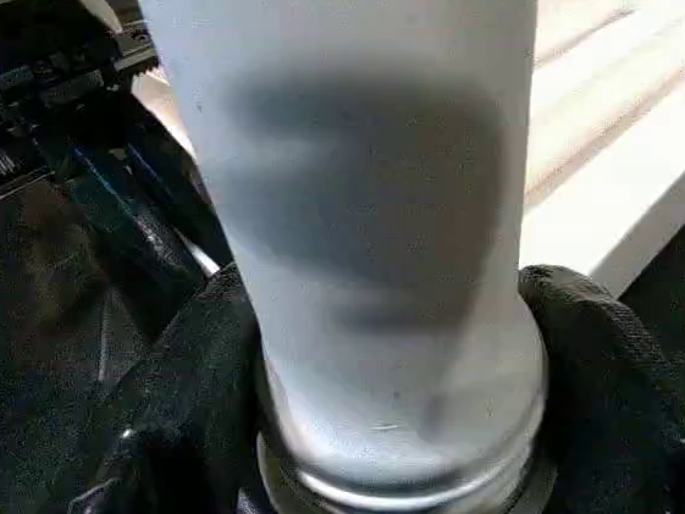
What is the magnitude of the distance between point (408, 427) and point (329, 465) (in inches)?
0.59

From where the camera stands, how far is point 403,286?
6.4cm

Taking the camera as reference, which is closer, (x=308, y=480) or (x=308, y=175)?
(x=308, y=175)

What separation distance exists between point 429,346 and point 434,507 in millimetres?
28

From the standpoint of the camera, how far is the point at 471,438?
78 millimetres

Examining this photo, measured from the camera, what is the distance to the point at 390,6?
4.9 centimetres

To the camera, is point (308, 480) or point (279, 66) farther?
point (308, 480)

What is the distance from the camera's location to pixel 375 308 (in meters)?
0.066

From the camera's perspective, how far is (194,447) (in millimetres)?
68

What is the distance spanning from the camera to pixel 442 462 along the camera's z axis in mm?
77

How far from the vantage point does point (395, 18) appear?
0.162 ft

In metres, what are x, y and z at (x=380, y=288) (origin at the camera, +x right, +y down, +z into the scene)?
(0.005, 0.004, 0.064)

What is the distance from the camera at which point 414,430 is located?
7.7 cm

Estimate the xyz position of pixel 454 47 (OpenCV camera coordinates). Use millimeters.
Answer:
(12, -23, 52)

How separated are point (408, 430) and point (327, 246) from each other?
3.5 centimetres

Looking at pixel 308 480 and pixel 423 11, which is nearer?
pixel 423 11

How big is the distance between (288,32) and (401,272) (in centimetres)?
3.2
